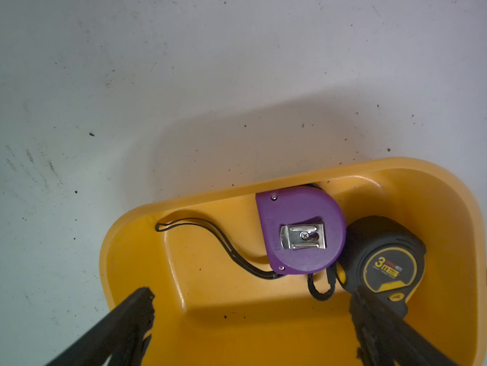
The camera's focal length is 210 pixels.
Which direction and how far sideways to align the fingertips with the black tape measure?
Should be 0.097 m to the right.

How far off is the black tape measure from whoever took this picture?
Its depth is about 0.150 m.

